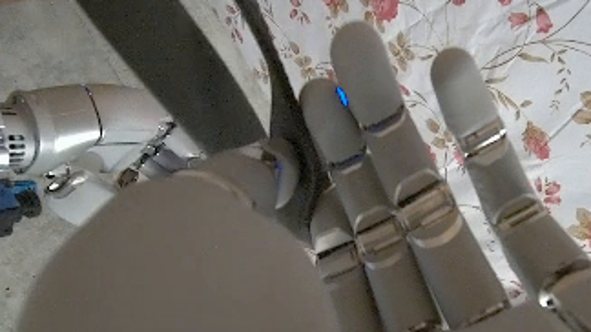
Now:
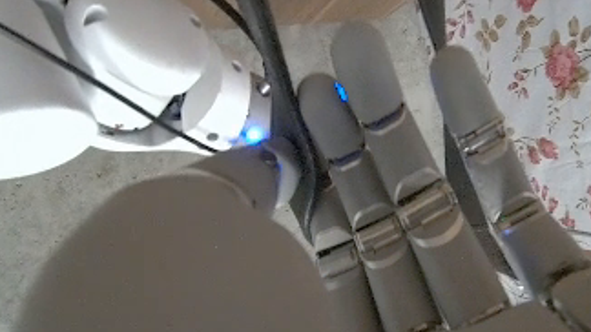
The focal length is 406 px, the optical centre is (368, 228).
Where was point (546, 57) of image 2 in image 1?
out of view
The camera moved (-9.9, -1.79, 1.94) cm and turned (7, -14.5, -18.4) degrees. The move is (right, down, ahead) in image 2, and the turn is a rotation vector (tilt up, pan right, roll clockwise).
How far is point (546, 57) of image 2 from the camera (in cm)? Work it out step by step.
Match in image 1: out of view, so can't triangulate
Depth ≈ 61.9 cm
